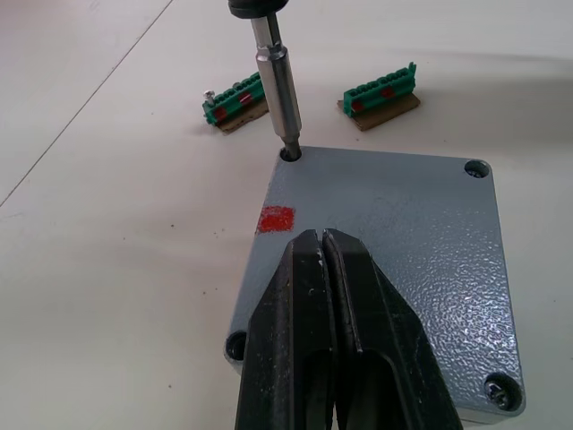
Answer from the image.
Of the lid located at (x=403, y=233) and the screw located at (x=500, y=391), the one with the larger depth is the lid.
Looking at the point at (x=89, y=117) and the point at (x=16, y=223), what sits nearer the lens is the point at (x=16, y=223).
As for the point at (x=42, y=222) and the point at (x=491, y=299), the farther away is the point at (x=42, y=222).
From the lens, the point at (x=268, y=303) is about 2.8 inches away.
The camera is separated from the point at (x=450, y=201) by 4.3 inches.
